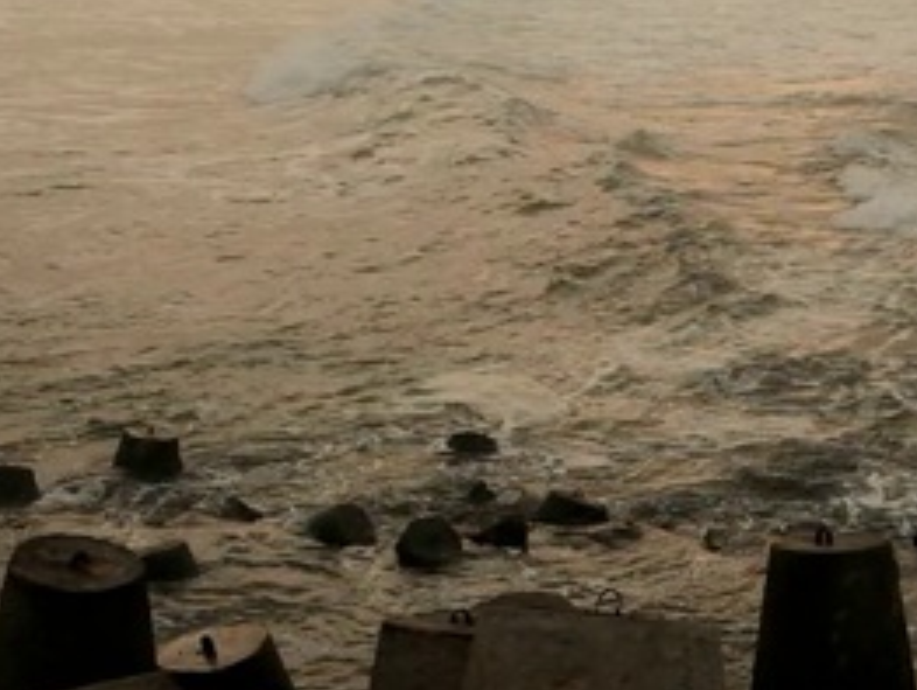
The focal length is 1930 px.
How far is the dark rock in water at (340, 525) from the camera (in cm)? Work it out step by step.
Endpoints: (303, 528), (376, 522)
Actual span: about 36.1 cm
Apparent span = sqrt((376 - 303)^2 + (528 - 522)^2) = 73 px
Distance from the camera = focal length * actual span / apparent span = 1930 * 36.1 / 73 = 954.4 cm
